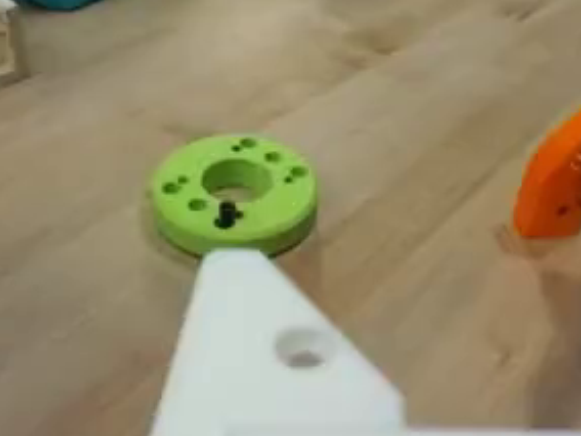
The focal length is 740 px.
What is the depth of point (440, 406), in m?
0.334
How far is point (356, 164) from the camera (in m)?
0.464
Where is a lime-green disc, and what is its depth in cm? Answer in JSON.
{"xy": [232, 185], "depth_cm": 42.7}
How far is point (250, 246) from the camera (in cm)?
37.5
